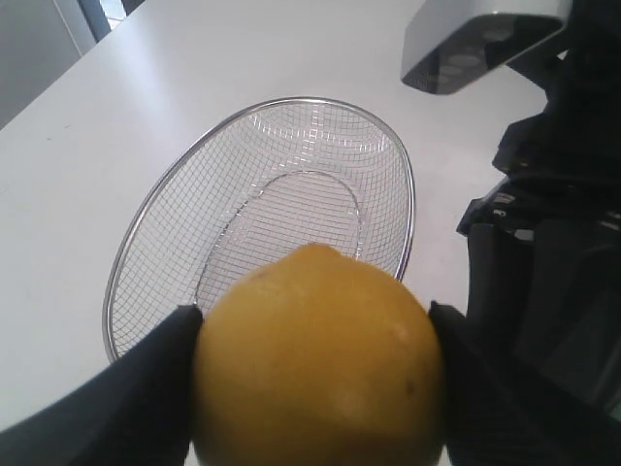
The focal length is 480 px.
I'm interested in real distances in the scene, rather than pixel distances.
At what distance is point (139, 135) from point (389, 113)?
0.284 metres

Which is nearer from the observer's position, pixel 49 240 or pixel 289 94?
pixel 49 240

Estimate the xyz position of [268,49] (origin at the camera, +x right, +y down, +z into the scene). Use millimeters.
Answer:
(-54, -215, 635)

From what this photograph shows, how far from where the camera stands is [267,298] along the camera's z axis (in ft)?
0.322

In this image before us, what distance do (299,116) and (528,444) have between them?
0.410 m

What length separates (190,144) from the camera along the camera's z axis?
1.734 feet

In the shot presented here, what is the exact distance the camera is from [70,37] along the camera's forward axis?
1008 millimetres

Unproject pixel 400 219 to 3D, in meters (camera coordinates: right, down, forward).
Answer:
(0.073, 0.007, 0.384)

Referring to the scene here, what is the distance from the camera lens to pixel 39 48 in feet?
3.133

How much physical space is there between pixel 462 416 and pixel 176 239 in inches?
13.56

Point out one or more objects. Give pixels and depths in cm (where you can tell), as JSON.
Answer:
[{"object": "wire mesh basket", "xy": [263, 208]}, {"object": "lemon", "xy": [320, 360], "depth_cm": 8.9}]

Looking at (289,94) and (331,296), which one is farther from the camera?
(289,94)

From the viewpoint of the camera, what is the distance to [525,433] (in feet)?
0.221

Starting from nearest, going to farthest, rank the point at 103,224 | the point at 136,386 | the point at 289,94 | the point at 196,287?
the point at 136,386, the point at 196,287, the point at 103,224, the point at 289,94

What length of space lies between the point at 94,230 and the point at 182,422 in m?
0.406

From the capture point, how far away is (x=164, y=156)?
51.8 centimetres

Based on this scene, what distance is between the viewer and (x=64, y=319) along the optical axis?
0.405m

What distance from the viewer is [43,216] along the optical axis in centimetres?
47.9
